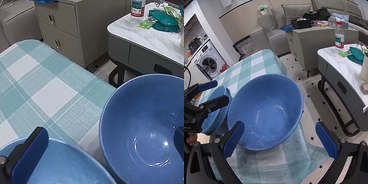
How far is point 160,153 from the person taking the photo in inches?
7.59

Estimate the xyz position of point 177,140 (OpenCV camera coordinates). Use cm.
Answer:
(6.4, 3.8, 9.7)

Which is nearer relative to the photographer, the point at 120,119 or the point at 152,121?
the point at 120,119

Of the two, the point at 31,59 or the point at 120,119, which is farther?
the point at 31,59

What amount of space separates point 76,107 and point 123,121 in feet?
0.358

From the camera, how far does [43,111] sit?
0.283 metres

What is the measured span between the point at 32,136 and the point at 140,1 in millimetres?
658

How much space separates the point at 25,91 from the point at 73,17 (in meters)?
0.426

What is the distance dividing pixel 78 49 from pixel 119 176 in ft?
2.243

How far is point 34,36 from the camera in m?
1.078

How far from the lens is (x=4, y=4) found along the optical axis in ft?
3.700

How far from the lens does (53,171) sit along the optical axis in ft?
0.542

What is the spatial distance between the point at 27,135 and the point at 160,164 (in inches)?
8.99

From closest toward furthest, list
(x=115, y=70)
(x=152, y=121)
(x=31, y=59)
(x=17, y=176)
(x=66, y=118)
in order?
1. (x=17, y=176)
2. (x=152, y=121)
3. (x=66, y=118)
4. (x=31, y=59)
5. (x=115, y=70)

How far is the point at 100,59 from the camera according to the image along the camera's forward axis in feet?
3.290

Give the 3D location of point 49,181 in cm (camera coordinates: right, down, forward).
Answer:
(-6.0, 11.9, 17.0)

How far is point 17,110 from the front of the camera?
289mm

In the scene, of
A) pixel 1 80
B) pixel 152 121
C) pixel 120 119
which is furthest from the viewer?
pixel 1 80

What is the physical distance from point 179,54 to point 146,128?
408 millimetres

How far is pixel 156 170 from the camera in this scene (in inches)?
6.73

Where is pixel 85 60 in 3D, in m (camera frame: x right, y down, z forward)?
(-0.033, -0.166, 0.784)

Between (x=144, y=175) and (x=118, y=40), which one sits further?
(x=118, y=40)

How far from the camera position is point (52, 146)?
0.147m
